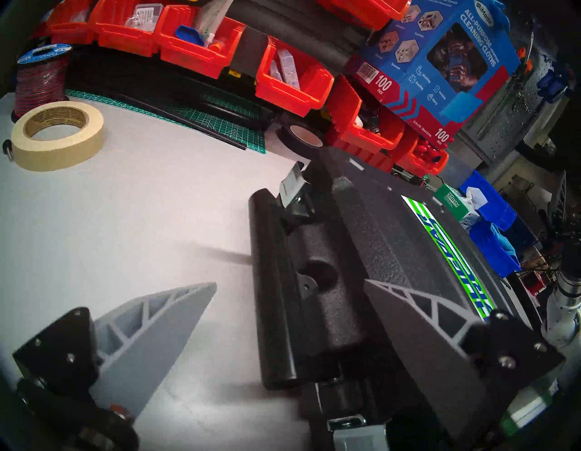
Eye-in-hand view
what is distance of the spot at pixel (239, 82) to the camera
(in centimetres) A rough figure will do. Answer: 49 centimetres
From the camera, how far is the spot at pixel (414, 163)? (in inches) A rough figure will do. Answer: 16 inches
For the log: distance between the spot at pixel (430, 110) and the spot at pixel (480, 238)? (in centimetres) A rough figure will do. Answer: 47 centimetres
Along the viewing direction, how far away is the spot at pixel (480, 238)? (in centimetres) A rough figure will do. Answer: 57 centimetres
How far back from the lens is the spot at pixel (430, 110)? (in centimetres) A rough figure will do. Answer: 32 centimetres
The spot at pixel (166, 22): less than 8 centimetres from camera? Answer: no
